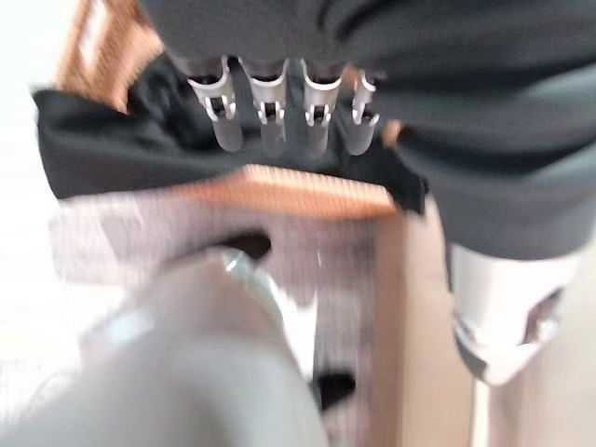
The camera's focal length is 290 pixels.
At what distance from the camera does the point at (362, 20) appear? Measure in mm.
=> Roughly 55 millimeters.
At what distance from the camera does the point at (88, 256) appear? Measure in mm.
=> Roughly 503 millimeters.
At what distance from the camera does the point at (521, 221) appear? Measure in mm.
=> Roughly 86 millimeters.
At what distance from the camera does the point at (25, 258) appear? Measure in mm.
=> Roughly 479 millimeters.
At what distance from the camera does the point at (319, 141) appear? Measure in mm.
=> Roughly 154 millimeters.
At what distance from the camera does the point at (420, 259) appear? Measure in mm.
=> Roughly 394 millimeters.
